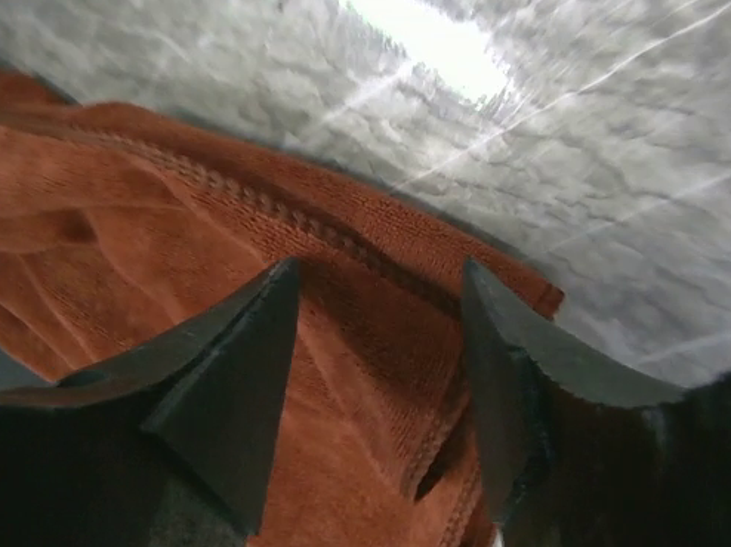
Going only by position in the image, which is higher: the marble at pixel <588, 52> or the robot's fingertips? In the image, the marble at pixel <588, 52> appears higher than the robot's fingertips.
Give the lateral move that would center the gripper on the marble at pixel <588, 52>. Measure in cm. It comes to 5.0cm right.
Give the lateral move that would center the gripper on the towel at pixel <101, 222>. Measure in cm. It comes to 9.9cm left.
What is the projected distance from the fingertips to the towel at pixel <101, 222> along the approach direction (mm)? Approx. 43mm.
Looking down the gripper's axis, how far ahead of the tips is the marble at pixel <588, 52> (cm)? It's 3.5cm.
